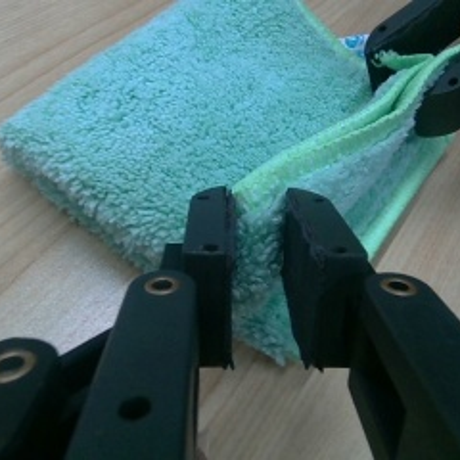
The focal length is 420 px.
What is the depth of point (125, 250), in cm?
13.0
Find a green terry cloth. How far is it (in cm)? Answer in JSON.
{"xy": [229, 100], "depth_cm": 15.2}
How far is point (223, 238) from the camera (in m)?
0.081
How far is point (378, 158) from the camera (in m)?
0.124
